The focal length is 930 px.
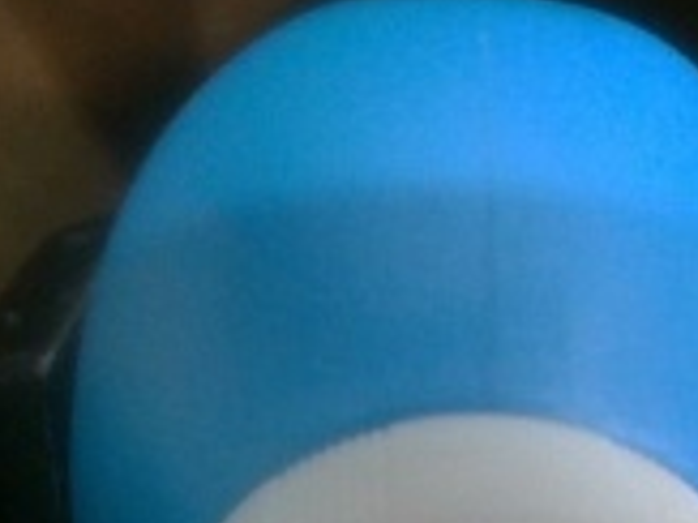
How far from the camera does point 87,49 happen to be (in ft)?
0.423

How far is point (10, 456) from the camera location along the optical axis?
71 millimetres

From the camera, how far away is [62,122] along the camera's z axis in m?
0.102

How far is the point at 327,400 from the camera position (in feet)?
0.211

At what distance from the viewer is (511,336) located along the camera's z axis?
65mm

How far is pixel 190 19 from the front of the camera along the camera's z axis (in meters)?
0.211

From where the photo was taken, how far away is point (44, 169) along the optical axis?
0.095 metres
